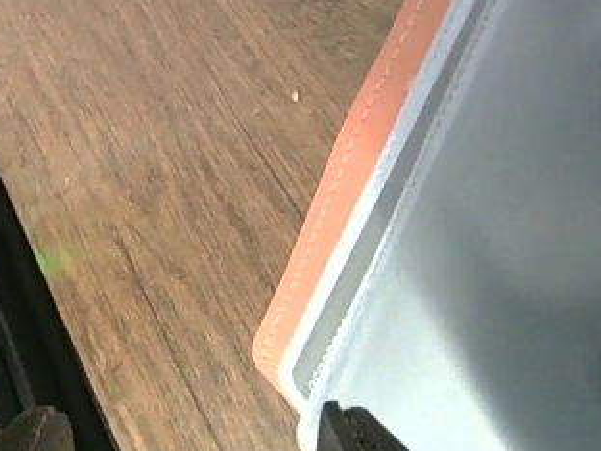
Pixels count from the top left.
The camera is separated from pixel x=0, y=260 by 281 millimeters.
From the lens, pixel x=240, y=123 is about 166 millimeters away.
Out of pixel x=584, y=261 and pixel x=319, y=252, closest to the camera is pixel x=584, y=261.
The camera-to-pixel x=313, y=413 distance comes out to 141 millimeters.
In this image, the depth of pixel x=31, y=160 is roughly 247 millimeters.
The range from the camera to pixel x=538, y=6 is 103 millimeters.
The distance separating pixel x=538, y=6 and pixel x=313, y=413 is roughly 79 millimeters.
